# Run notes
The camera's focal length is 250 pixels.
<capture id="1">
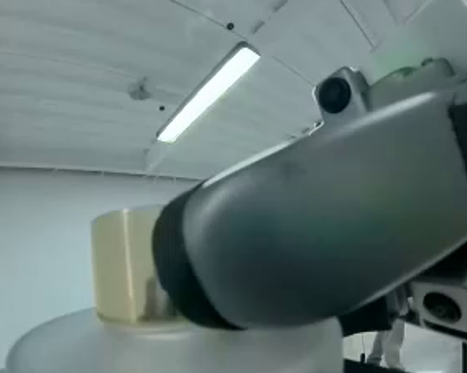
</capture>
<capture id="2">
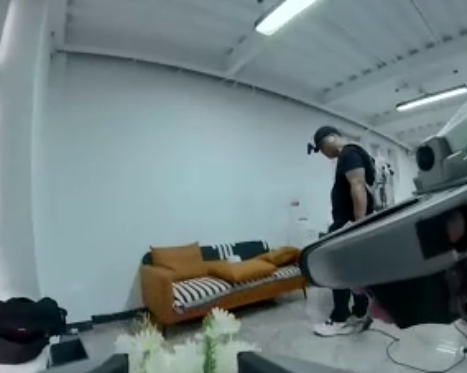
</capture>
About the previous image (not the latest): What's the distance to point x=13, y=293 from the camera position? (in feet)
About 5.5 ft.

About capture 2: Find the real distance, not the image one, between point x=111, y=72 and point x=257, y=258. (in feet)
About 8.3 ft.

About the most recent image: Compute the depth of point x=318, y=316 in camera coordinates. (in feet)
About 7.8 ft.

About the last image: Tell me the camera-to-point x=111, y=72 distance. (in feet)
About 8.0 ft.

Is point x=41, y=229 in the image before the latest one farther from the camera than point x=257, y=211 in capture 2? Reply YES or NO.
NO.

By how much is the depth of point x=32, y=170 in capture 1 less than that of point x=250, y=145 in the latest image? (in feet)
3.2 ft.

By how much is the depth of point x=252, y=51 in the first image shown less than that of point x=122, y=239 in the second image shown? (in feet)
1.5 ft.

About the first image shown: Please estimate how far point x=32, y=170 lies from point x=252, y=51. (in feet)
About 8.6 ft.

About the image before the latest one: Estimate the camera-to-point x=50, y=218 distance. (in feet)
About 7.4 ft.

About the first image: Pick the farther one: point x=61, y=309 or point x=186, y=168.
Point x=186, y=168.

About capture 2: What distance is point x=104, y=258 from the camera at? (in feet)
About 6.9 ft.

